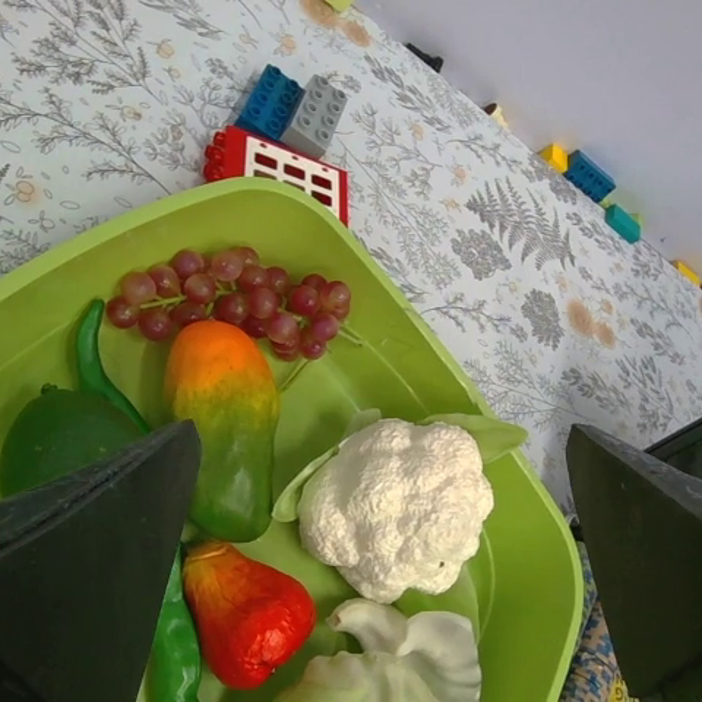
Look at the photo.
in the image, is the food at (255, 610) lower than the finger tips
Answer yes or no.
Yes.

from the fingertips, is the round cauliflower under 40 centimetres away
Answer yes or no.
Yes.

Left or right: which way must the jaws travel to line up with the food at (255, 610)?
left

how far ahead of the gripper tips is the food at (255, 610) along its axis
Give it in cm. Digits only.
2.1

